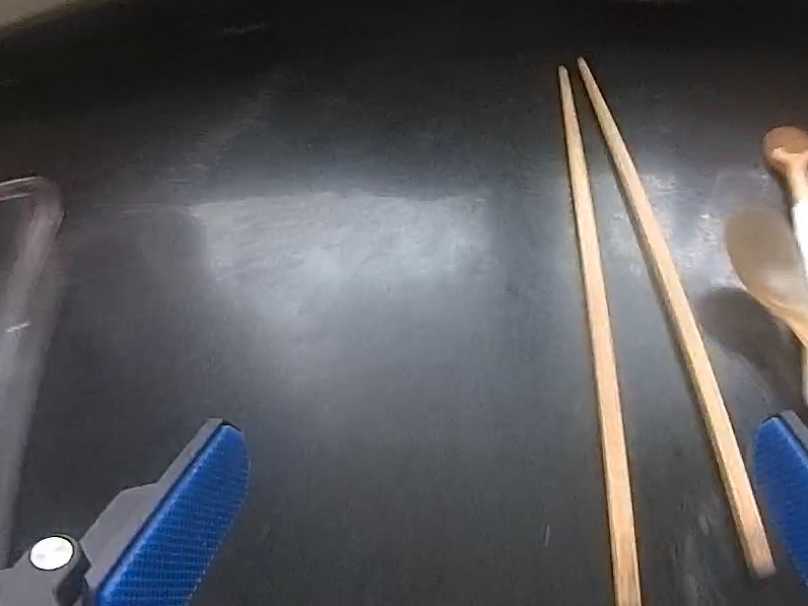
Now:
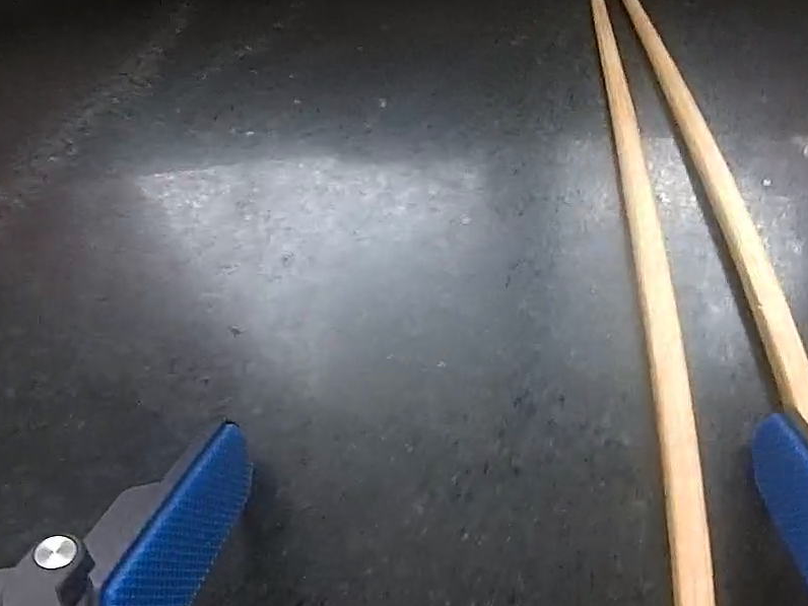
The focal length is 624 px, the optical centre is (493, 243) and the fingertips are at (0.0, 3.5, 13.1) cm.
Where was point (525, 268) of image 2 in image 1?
[503, 289]
